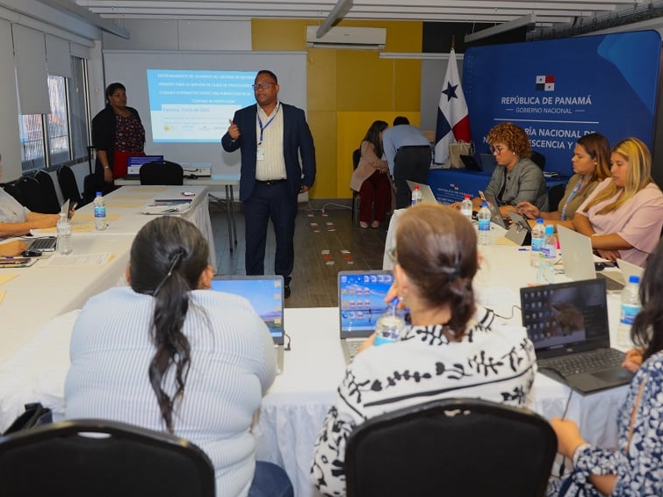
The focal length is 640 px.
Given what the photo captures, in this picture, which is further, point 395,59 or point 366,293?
point 395,59

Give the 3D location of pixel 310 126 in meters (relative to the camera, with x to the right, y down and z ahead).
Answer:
(-0.31, -1.82, 9.43)

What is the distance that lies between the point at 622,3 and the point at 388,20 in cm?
353

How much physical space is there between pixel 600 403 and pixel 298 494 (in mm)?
974

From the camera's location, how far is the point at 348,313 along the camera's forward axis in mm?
2181

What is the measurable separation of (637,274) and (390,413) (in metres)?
1.68

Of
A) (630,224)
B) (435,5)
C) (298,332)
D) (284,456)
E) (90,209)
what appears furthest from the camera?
(435,5)

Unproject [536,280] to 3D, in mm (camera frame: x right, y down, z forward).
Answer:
(951, 149, 2945)

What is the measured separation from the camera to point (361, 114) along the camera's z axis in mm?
9582

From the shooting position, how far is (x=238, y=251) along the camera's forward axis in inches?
258

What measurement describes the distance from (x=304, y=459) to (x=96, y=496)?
81 centimetres

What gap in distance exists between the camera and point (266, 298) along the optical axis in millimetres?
2080

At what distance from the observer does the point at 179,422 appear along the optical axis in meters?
1.33

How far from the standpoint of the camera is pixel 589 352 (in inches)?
82.5

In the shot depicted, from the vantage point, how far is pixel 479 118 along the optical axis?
8.67 m

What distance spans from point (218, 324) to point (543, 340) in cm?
112

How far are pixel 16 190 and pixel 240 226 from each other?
3.05 metres

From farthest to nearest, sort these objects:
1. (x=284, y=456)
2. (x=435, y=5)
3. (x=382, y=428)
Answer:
1. (x=435, y=5)
2. (x=284, y=456)
3. (x=382, y=428)

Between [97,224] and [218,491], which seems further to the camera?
[97,224]

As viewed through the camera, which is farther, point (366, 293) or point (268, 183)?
point (268, 183)

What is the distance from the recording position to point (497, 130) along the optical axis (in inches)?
174

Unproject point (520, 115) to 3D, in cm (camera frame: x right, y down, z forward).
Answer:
(236, -166, 791)

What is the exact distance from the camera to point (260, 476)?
1705mm
